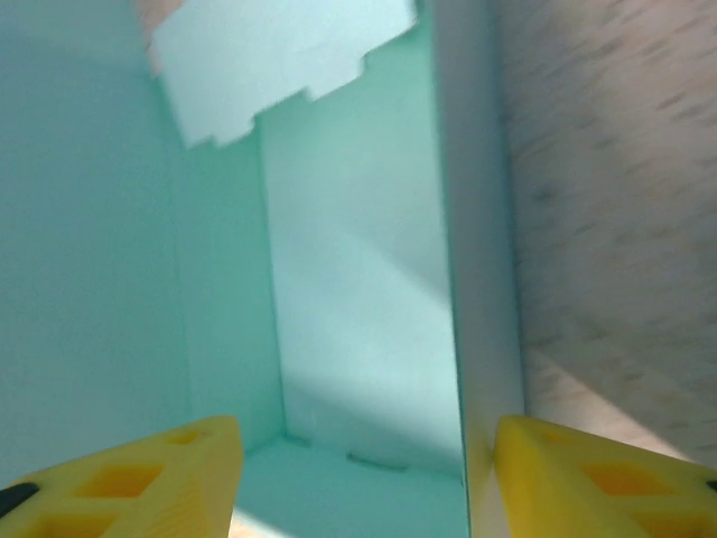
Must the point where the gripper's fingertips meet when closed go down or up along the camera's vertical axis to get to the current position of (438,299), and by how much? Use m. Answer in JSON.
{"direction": "up", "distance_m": 0.027}

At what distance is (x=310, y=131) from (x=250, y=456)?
12.3 cm

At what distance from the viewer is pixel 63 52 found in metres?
0.131

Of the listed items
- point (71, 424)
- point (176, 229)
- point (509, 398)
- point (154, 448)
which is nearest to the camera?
point (154, 448)

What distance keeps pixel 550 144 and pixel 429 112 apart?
0.038 meters

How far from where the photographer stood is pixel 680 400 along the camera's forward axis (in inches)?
3.72

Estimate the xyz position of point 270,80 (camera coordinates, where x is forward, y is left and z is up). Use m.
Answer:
(0.127, 0.026, 0.056)

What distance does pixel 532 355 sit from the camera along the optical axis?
114mm

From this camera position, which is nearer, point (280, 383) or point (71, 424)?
point (71, 424)

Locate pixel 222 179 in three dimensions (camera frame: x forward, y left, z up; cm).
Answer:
(16.6, 5.2, 3.6)

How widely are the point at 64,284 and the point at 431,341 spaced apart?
0.111m

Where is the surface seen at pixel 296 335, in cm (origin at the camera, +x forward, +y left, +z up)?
(17.3, 2.5, -2.5)

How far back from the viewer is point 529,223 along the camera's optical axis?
0.113 m

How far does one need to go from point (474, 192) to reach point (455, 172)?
10 mm

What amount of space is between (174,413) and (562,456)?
0.410 ft

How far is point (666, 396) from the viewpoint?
0.096 meters

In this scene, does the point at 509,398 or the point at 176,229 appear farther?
the point at 176,229

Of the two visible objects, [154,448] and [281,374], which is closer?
[154,448]

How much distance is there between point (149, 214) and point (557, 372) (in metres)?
0.134

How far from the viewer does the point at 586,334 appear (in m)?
0.106

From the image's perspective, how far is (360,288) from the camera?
0.496 ft

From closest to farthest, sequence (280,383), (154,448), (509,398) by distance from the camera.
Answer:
(154,448)
(509,398)
(280,383)

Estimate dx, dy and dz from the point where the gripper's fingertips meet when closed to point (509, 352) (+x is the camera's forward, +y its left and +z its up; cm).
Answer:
(1.5, -3.5, 1.5)

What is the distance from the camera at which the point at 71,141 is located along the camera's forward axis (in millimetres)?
131

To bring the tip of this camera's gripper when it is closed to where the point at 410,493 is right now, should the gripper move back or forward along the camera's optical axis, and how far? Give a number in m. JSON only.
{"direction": "forward", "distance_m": 0.041}

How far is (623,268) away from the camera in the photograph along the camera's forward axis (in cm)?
10.0

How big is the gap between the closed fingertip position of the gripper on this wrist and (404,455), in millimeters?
59
